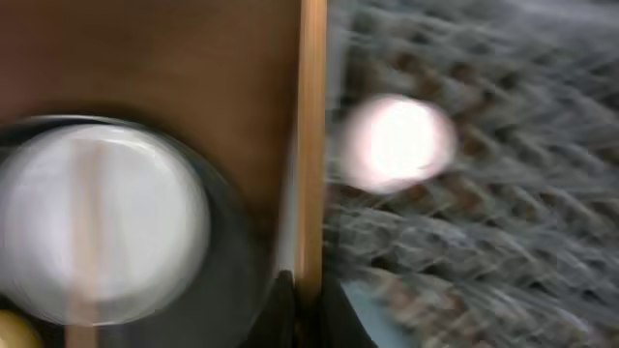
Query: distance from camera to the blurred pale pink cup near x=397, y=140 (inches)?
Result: About 12.3 in.
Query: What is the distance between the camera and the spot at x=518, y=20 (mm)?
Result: About 298 mm.
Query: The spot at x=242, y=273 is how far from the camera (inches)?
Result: About 12.3 in.
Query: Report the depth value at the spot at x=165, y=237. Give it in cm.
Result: About 31.1 cm.
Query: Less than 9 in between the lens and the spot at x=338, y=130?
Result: No.
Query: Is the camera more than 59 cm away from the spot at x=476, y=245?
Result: No.
